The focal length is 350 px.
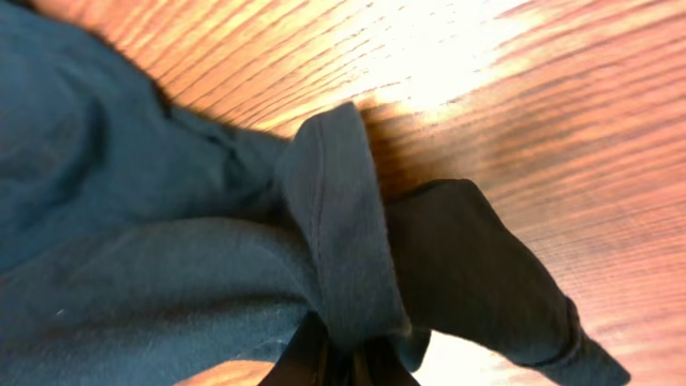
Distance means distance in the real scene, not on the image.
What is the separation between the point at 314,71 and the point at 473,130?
0.290 ft

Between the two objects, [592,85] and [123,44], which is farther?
[123,44]

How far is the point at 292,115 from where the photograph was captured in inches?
7.82

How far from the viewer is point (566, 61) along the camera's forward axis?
0.151m

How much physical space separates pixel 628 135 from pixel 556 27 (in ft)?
0.188

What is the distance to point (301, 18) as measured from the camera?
18.2cm

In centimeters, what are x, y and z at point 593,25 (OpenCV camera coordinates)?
(10.7, -7.0, 14.5)

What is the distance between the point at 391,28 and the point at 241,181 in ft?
0.393

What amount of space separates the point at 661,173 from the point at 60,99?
0.342 metres

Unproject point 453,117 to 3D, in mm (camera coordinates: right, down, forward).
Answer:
(56, -37, 172)

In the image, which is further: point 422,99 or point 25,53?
point 25,53

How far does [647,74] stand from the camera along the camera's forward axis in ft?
0.472

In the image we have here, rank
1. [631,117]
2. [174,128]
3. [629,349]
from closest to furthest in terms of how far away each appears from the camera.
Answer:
1. [631,117]
2. [629,349]
3. [174,128]

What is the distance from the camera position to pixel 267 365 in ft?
0.842

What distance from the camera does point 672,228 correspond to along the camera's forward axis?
15.6 cm

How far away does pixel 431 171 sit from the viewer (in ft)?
0.600

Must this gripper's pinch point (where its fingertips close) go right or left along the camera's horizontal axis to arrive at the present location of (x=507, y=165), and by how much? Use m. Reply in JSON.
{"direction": "right", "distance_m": 0.083}

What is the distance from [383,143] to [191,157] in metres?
0.121

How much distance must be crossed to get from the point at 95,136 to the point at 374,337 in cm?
24.3

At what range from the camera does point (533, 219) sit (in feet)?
0.568

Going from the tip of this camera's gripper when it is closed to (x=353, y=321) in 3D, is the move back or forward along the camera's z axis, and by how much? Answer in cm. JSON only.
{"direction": "back", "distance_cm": 1.7}

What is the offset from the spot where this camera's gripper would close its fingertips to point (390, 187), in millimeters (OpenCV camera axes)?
(28, -37, 97)

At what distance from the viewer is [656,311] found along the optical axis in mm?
167

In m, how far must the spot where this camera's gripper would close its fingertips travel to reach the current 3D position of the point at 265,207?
0.121

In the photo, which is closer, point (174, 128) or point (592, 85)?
point (592, 85)

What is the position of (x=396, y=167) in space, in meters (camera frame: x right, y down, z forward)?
(0.030, -0.013, 0.188)

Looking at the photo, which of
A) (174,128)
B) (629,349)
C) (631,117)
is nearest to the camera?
(631,117)
